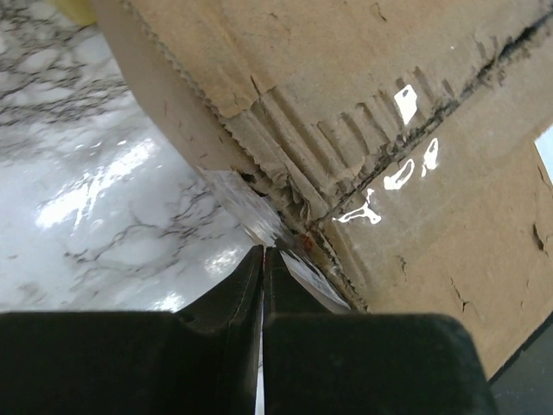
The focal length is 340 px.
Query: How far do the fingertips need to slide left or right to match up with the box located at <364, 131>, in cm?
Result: Should be 2.9 cm right.
